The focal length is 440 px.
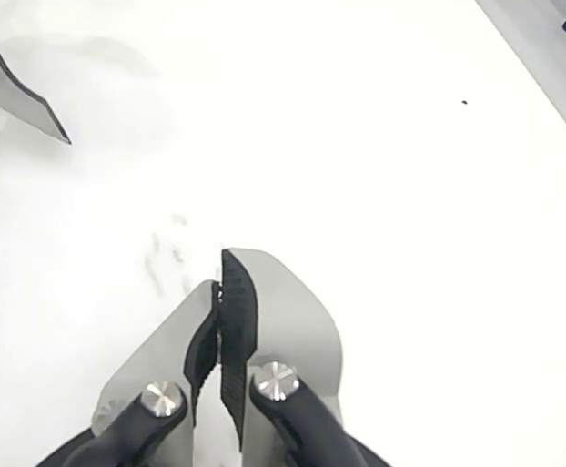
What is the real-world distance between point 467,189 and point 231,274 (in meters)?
0.228

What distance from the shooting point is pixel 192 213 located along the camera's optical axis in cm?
21.0

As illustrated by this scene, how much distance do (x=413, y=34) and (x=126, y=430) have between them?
0.365 metres

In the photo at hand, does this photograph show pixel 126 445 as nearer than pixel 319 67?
Yes

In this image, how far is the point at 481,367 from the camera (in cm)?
22.8

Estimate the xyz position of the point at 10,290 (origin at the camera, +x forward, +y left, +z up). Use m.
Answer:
(0.159, 0.109, -0.022)

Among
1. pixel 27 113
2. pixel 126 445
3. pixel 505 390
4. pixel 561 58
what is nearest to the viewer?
pixel 126 445

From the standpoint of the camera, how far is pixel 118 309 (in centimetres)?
17.2

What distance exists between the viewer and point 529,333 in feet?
0.827

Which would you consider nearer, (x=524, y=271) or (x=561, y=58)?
(x=524, y=271)

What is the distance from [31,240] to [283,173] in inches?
5.26

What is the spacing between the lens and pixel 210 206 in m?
0.215

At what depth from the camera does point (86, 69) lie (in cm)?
23.1

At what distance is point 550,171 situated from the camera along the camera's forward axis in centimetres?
33.8

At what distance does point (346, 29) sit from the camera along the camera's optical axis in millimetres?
332

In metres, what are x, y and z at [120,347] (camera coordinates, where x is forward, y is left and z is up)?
(0.164, 0.063, -0.045)

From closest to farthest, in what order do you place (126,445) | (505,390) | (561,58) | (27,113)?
1. (126,445)
2. (27,113)
3. (505,390)
4. (561,58)

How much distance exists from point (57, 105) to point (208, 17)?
123mm

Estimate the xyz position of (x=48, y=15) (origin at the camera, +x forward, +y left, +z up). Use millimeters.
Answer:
(242, 134, 130)

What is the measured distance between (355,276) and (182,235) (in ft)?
0.289

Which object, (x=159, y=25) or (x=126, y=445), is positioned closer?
(x=126, y=445)

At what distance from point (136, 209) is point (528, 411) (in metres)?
0.214

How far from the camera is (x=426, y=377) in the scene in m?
0.213
